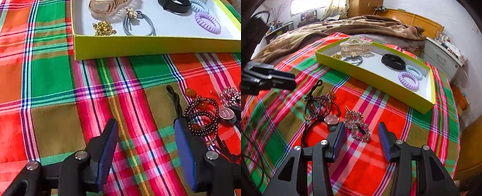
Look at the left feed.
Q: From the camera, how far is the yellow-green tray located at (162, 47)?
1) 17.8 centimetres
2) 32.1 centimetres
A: 1)
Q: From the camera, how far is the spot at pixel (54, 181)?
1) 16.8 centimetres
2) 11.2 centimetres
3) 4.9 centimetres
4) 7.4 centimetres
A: 4)
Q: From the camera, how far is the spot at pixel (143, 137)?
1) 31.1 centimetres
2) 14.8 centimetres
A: 2)
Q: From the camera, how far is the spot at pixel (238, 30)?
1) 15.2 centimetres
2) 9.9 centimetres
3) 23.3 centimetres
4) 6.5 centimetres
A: 3)
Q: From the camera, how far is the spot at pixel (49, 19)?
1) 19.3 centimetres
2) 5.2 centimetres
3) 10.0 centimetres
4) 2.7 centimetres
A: 1)
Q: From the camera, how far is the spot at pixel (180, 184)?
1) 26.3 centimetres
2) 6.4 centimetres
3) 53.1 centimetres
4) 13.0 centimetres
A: 4)
